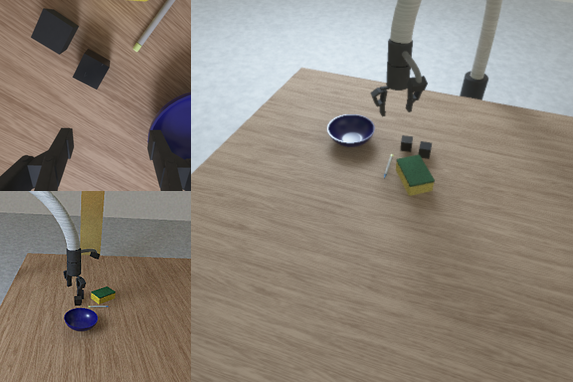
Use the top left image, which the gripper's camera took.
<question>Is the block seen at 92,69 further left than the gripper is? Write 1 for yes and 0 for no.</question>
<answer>1</answer>
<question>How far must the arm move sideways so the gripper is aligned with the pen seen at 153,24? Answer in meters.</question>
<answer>right 0.048 meters</answer>
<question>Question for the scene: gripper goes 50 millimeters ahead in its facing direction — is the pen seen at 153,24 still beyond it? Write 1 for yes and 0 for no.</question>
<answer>1</answer>
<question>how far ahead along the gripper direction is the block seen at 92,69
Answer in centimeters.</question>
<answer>about 7.0 centimeters</answer>
